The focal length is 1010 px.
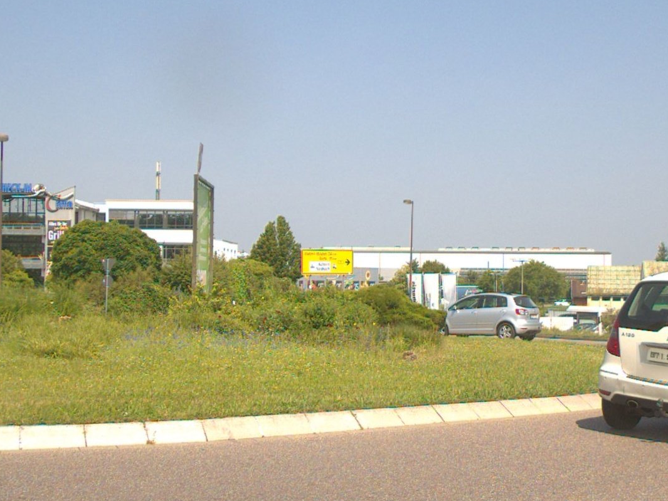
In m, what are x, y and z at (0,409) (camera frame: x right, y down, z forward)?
(-2.90, 1.33, 8.96)

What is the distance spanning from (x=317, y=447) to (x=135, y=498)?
2186mm

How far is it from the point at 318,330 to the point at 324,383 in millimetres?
5565

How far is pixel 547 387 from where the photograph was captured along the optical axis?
39.1ft

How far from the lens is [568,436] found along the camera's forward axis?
30.7 feet

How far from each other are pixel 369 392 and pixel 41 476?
4.36 metres

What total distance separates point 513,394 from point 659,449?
2.70 m

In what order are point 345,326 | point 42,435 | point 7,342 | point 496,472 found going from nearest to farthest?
point 496,472, point 42,435, point 7,342, point 345,326

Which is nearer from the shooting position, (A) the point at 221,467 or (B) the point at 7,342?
(A) the point at 221,467

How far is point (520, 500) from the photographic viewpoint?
6.75 m

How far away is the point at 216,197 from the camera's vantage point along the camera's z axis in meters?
23.9

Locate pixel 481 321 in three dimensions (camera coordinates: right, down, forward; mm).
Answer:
(5015, 2287, 34184)

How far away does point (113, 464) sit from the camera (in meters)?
7.63

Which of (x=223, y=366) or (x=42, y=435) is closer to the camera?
(x=42, y=435)

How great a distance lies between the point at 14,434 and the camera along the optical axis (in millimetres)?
8411

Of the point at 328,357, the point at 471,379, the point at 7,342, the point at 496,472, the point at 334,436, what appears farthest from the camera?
the point at 328,357

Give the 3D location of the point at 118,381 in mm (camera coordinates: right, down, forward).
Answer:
(-2317, 1347, 11005)

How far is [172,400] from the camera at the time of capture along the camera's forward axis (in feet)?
33.0

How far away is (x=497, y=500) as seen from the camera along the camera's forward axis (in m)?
6.78

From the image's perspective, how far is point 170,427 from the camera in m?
8.87

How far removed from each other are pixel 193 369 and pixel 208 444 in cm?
404

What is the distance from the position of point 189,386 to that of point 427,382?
2.90 meters

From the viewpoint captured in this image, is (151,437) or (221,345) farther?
(221,345)
